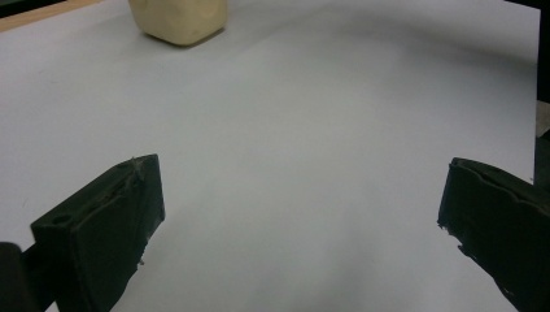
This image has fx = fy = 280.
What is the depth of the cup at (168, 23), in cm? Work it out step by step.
Physical size ≈ 9.5 cm
Endpoints: (136, 23), (226, 23)
Size in pixels = 226 - 136 = 90 px
Depth = focal length * physical size / size in pixels = 280 * 9.5 / 90 = 29.6 cm
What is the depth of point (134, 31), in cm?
31.9
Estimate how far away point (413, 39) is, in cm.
33.8
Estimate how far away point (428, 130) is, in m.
0.228
